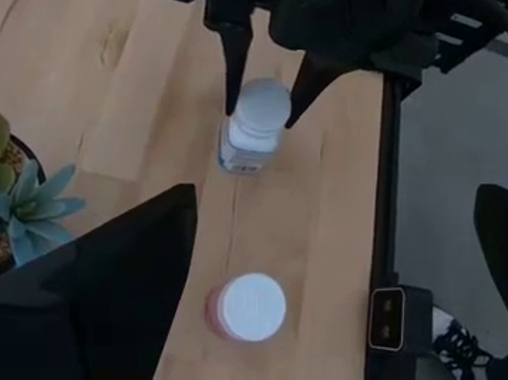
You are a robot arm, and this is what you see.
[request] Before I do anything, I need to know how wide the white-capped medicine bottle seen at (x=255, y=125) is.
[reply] 0.036 m
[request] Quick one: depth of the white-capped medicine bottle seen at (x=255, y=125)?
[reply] 0.313 m
